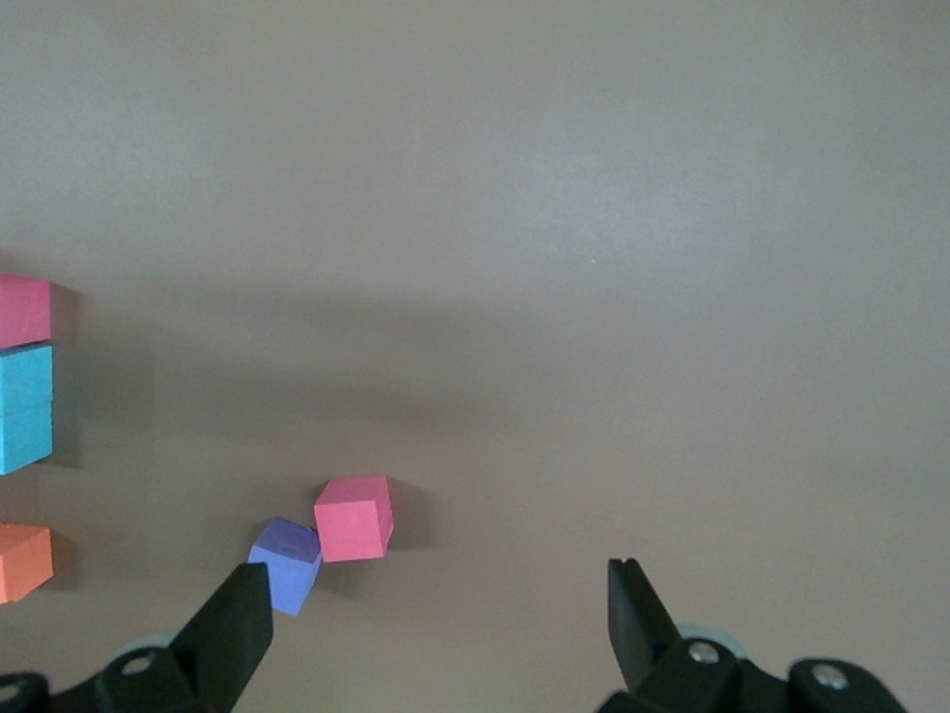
Q1. What's the distance from the claw tips to the pink cube near (x=351, y=508)?
a: 15.4 in b: 30.5 in
A1. a

